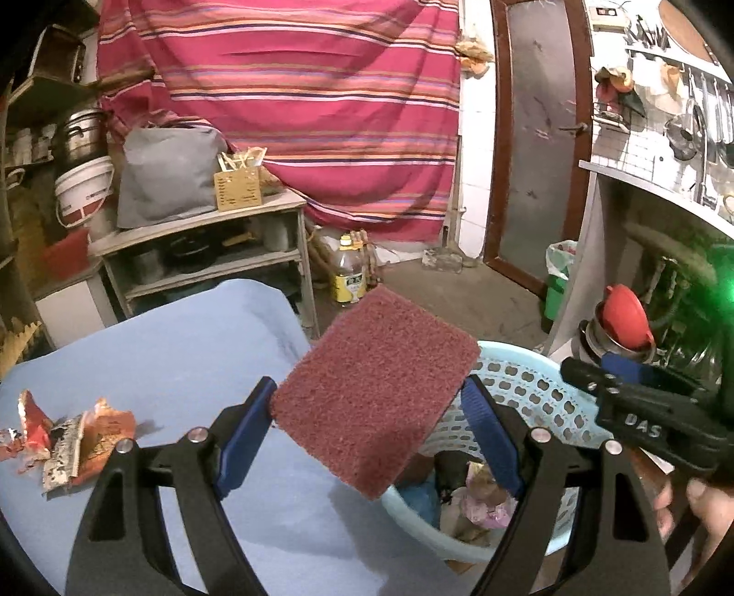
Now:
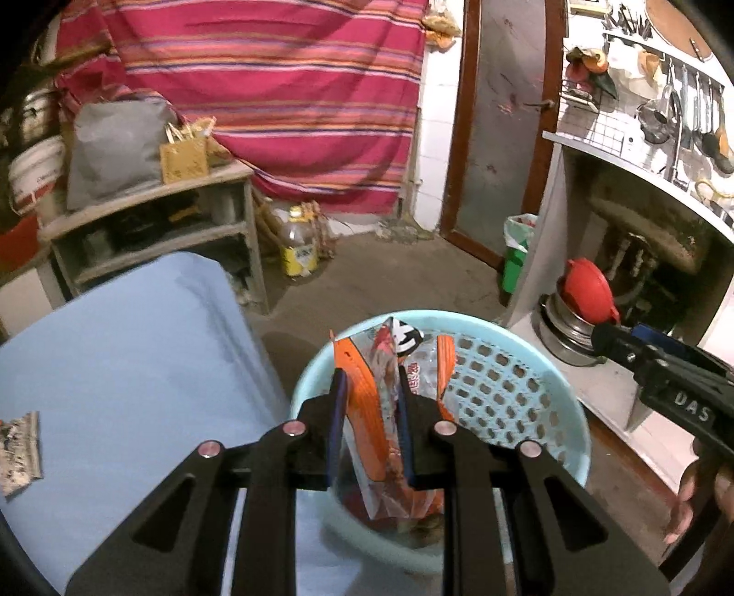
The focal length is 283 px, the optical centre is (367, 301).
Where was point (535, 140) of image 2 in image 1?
[572, 163]
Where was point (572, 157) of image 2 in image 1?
[607, 183]
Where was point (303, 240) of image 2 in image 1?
[352, 267]
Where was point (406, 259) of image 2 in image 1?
[452, 287]
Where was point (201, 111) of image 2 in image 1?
[250, 139]
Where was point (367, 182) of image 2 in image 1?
[413, 210]
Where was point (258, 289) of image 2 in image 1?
[310, 314]
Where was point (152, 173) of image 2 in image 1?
[207, 200]
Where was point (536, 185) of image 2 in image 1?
[574, 210]
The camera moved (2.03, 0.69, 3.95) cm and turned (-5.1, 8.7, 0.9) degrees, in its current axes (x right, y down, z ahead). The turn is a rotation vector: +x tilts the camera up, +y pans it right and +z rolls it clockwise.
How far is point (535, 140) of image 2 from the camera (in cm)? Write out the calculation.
In image 1: (572, 163)
Lens distortion: too large to triangulate
Estimated depth: about 101.2 cm
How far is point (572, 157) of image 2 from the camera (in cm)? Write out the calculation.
In image 1: (607, 183)
Lens distortion: too large to triangulate
Estimated depth: about 54.2 cm
